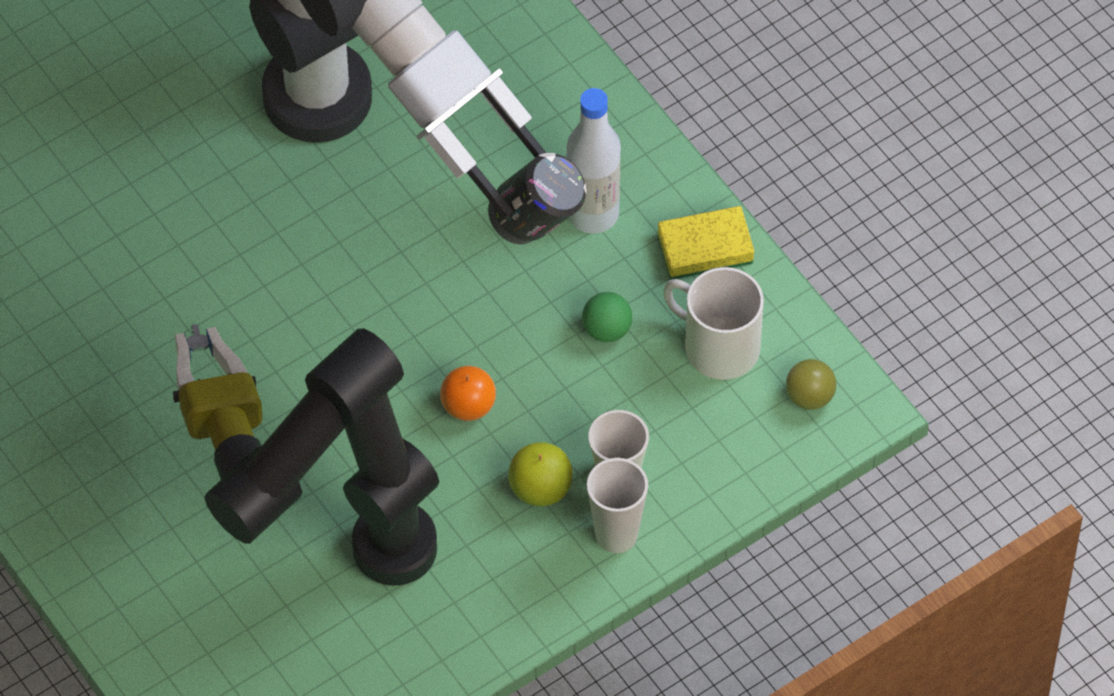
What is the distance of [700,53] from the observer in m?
6.544

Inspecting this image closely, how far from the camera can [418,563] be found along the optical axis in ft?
17.596

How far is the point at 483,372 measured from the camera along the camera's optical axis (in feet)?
17.939

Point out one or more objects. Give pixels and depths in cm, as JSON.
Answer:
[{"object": "jar", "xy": [539, 198], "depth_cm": 517.3}, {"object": "mug", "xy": [721, 321], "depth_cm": 555.3}]

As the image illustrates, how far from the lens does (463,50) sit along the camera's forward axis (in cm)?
522.2

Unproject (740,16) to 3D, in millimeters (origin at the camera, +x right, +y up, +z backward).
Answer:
(244, 443, -6575)

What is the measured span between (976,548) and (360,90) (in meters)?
1.050

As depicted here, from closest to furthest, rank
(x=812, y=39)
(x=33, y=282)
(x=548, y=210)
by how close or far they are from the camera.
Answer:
(x=548, y=210), (x=33, y=282), (x=812, y=39)

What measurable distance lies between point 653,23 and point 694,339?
117.0 cm

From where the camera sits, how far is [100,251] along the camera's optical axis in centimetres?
560.6

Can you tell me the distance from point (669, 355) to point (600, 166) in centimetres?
22.7

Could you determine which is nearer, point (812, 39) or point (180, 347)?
point (180, 347)

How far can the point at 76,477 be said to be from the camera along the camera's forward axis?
545.7 centimetres

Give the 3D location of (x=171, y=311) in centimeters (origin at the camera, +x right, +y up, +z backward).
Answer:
(-43.5, 4.1, -556.5)

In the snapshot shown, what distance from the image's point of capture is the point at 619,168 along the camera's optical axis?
5.540 metres

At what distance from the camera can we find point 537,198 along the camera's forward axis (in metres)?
5.173

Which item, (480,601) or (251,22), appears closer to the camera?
(480,601)

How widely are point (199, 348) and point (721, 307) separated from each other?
0.596 meters
